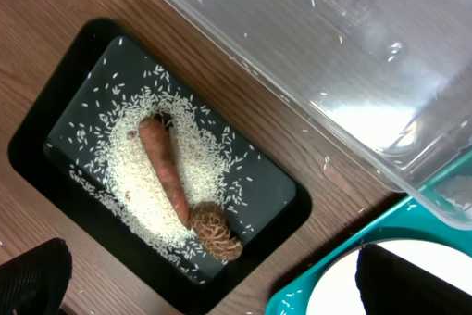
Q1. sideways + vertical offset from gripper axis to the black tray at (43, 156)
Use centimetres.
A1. Aligning the claw with the black tray at (43, 156) in the tool frame takes 19.7 centimetres left and 8.7 centimetres down.

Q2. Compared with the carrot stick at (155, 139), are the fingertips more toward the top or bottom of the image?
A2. The fingertips are nearer the bottom of the image than the carrot stick at (155, 139).

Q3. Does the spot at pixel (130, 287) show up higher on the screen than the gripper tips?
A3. No.

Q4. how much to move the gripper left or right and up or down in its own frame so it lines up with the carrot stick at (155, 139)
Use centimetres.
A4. The gripper should go 5.8 centimetres left and 5.0 centimetres down.

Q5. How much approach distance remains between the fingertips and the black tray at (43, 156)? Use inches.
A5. Approximately 9.3 inches.

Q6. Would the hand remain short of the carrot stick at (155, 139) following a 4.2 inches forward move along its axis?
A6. yes

